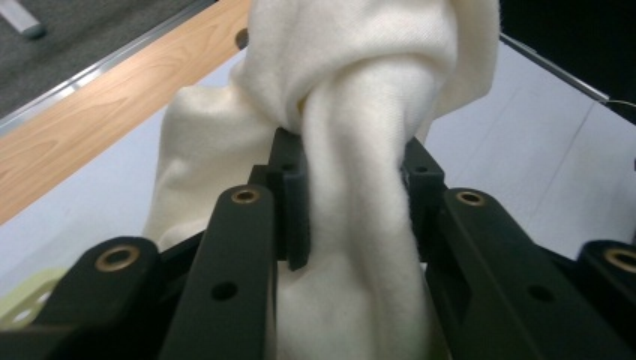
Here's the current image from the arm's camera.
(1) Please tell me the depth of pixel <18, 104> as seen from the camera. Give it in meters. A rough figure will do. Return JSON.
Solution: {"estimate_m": 1.06}
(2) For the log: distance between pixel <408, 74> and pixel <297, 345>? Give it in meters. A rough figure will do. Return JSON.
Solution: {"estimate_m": 0.08}
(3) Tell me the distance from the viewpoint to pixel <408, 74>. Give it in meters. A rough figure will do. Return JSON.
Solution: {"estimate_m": 0.10}
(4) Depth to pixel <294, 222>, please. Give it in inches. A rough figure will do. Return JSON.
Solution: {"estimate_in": 4}
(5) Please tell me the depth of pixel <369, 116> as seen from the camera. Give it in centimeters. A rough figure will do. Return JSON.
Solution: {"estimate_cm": 9}
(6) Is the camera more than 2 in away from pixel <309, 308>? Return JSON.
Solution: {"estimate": true}
